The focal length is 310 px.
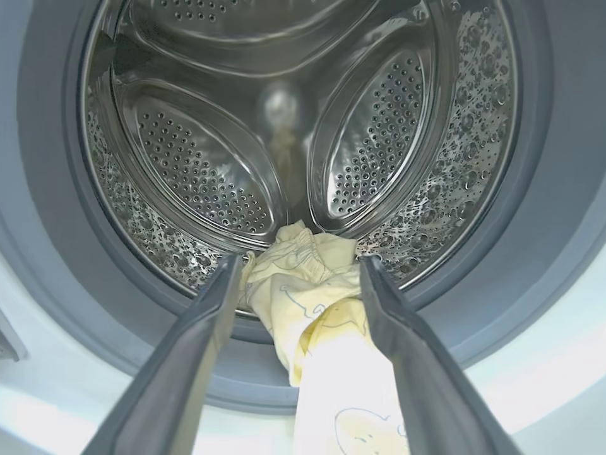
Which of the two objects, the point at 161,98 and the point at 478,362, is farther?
the point at 161,98

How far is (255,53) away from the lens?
37.6cm

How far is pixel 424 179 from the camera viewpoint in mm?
489

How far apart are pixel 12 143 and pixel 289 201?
15.87 inches

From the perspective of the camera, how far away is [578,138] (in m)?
0.164

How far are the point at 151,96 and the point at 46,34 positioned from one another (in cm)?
30.6

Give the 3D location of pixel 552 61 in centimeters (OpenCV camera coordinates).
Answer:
(13.6, -9.0, 16.1)

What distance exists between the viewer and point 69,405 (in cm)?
19.4

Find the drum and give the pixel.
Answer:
[199,157]

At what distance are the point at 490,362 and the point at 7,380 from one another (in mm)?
319

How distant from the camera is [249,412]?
0.744ft

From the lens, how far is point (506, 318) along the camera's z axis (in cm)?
20.4

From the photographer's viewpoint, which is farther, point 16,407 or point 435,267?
point 435,267

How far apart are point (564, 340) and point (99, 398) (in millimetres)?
324

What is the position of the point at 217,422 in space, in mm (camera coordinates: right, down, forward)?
(-62, 143, 227)

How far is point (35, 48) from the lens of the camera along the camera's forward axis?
0.365 ft

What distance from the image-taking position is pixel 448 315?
235 mm
